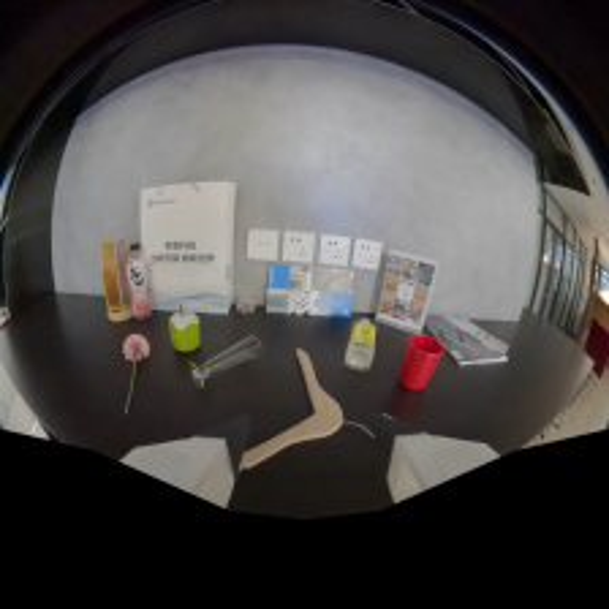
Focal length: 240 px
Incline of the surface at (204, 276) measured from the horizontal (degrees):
87
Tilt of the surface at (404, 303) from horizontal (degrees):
87
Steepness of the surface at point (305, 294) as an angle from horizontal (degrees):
71
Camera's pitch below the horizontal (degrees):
22
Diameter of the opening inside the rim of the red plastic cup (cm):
5.8
